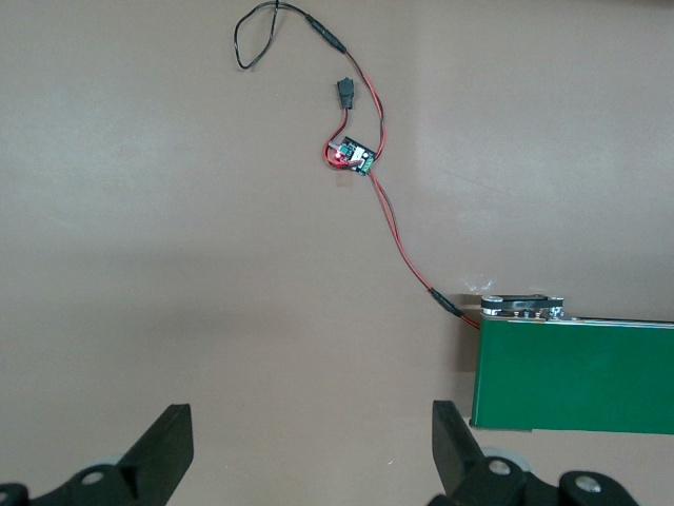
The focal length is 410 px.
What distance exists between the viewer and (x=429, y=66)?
547 millimetres

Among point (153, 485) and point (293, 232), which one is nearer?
point (153, 485)

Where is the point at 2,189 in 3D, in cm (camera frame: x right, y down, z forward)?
(-46.6, -9.4, 55.8)

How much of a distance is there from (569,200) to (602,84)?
6.34 inches

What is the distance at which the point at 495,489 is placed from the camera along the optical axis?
9.6 centimetres

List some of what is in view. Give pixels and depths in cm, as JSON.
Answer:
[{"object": "small circuit board", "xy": [354, 157], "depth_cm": 55.3}]

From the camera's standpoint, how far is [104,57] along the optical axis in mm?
538

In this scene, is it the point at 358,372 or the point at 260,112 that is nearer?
the point at 260,112

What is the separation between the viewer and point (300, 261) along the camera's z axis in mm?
582

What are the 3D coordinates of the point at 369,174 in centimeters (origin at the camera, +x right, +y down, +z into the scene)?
(4.0, -11.5, 56.7)

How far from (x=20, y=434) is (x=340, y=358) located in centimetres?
49.3

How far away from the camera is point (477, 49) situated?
1.787 feet

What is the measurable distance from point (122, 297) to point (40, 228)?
0.147 meters

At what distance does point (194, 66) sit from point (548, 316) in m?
0.582

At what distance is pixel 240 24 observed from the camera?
0.535 meters

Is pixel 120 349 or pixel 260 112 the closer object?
pixel 260 112

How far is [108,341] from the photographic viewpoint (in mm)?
592

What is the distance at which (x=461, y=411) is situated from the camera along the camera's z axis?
61.7cm
